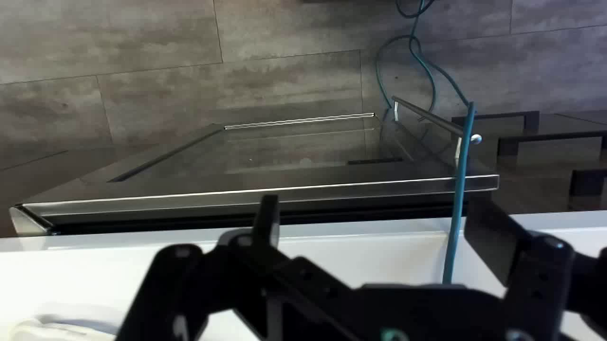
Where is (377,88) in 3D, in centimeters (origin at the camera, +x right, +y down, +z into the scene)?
(23.4, -27.4, 113.7)

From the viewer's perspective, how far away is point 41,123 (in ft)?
4.315

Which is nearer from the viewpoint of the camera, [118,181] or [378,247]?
[378,247]

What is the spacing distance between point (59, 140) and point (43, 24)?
0.409 meters

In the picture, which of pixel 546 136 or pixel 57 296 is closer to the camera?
pixel 57 296

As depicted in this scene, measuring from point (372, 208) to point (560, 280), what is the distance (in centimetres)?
32.2

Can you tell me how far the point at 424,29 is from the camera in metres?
1.066

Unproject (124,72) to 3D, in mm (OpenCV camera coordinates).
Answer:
(-641, -352, 1226)

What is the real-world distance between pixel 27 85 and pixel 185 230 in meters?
1.294

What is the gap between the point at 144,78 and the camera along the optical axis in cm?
122.2

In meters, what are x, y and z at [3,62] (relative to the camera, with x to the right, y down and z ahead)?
(-1.102, -0.400, 1.267)

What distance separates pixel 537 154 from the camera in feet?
2.212

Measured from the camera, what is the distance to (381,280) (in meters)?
0.376

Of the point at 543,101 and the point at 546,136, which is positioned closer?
the point at 546,136

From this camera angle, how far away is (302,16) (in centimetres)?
110.5

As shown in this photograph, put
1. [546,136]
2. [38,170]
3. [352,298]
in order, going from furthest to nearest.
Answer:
[38,170], [546,136], [352,298]

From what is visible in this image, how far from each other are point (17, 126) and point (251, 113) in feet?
3.012

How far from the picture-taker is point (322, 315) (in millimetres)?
78

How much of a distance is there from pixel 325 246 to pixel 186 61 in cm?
103.2

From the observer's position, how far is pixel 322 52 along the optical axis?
44.41 inches

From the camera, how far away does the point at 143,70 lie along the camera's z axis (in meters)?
1.215

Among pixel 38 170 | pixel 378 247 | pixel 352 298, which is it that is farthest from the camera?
pixel 38 170

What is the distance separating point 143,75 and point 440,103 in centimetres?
101.3
